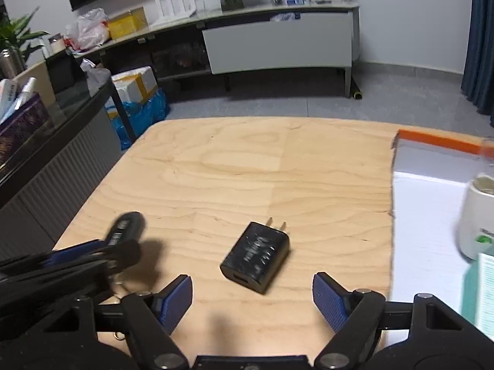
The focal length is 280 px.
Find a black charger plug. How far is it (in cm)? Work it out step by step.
Location: (256, 256)
Edge pixels: (240, 284), (273, 228)
Apparent size = √((273 - 240)² + (284 - 228)²) = 65 px
True size ≈ 4.7 cm
Distance = focal length · true size / apparent size = 280 · 4.7 / 65 = 20.2 cm
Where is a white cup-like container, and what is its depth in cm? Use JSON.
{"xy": [489, 222], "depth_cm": 14.8}
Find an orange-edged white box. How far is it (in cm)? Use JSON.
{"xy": [425, 211], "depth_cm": 21.9}
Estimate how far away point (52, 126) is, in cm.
37.2
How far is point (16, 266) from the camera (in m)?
0.146
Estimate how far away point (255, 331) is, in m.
0.177
